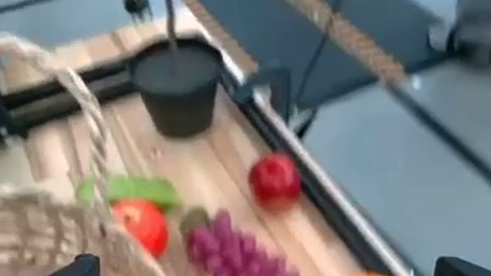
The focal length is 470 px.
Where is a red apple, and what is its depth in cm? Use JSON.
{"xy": [274, 181], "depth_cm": 53.8}
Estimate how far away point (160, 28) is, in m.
0.819
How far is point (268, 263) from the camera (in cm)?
47.6
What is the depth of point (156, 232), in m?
0.496
